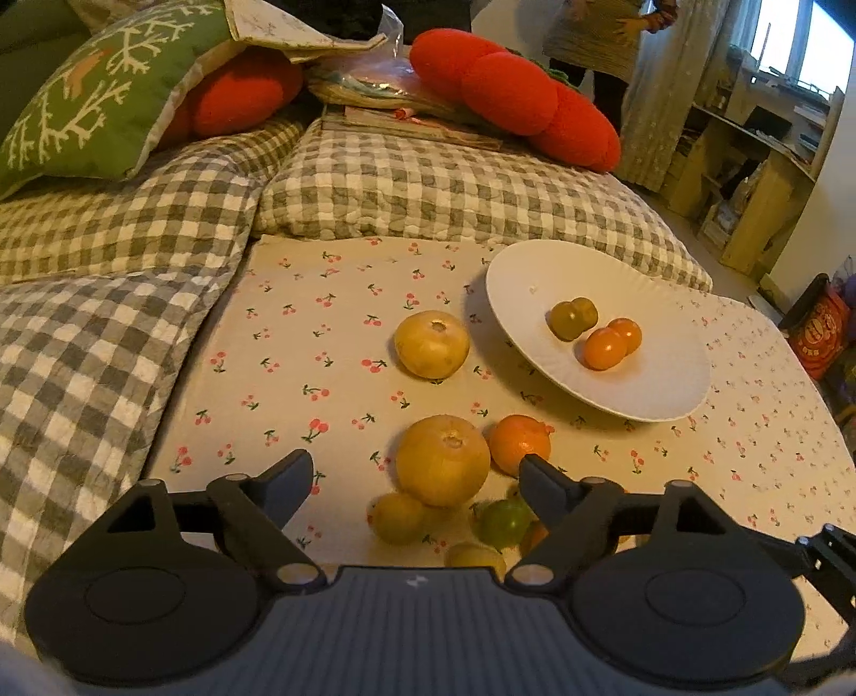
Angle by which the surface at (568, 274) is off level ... 30°
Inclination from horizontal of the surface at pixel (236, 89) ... 65°
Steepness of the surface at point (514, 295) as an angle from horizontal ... 28°
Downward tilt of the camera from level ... 45°
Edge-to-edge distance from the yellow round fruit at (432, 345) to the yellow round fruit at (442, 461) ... 5.2 centimeters
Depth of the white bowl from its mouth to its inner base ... 3.4 centimeters
